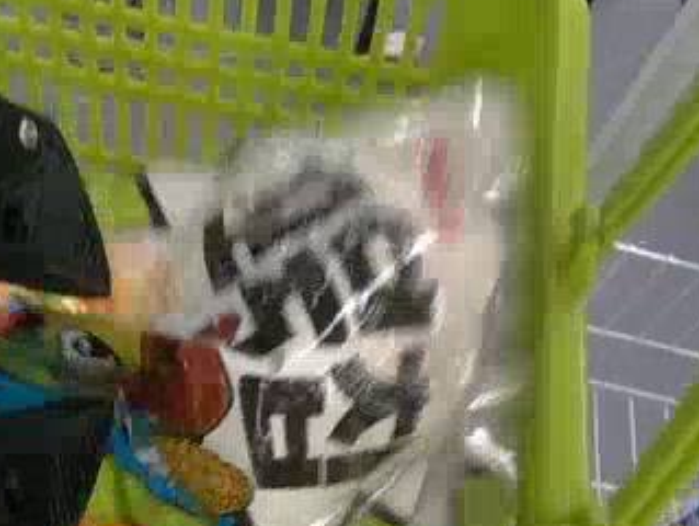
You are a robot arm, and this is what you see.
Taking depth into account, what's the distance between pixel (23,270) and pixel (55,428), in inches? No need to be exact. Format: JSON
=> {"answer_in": 1}
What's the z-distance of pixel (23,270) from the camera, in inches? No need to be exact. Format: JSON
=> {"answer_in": 6}
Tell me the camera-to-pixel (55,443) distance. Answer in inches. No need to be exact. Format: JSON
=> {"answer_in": 6}
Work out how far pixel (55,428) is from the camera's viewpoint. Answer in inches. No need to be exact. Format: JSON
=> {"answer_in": 6}
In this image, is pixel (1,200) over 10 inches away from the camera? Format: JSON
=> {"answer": false}
